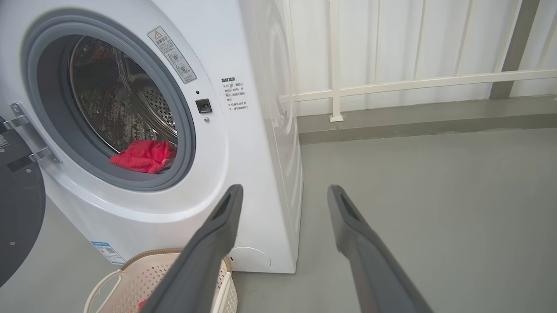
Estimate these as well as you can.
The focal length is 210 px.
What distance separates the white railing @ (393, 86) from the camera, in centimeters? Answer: That's 113.0cm.
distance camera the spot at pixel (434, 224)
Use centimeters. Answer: Around 62.8cm.
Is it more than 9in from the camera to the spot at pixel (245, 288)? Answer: Yes.
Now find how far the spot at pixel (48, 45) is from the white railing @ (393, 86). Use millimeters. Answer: 1304mm
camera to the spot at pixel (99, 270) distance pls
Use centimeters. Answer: Close to 69.9cm.
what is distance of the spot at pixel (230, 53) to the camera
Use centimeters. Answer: Its depth is about 27.6cm.
